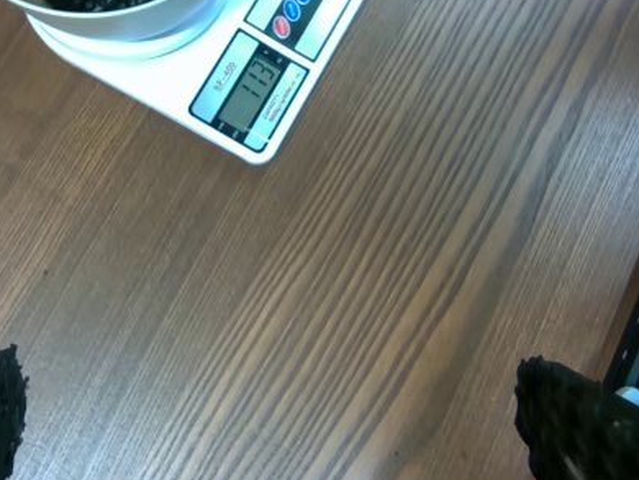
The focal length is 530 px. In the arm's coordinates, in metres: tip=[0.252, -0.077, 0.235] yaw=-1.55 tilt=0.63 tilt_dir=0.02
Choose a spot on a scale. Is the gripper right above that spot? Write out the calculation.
Scale: pixel (225, 72)
Going straight down, the gripper lands at: (279, 314)
Offset right in the picture ≈ -0.037 m
Offset up in the picture ≈ 0.153 m
Picture right, in the arm's axes = (cos(yaw), sin(yaw)) = (cos(-1.55), sin(-1.55)) = (0.021, -1.000)
Picture up, in the arm's axes = (-sin(yaw), cos(yaw)) = (1.000, 0.021)
Move = offset right * picture right + offset up * picture up = -0.037 * (0.021, -1.000) + 0.153 * (1.000, 0.021) = (0.152, 0.040) m
Target = tip + move = (0.252, -0.077) + (0.152, 0.040) = (0.404, -0.037) m
Distance to move = sqrt(0.152^2 + 0.040^2) = 0.157 m
Lined up (within 0.02 m)? 0.157 >= 0.02, so no
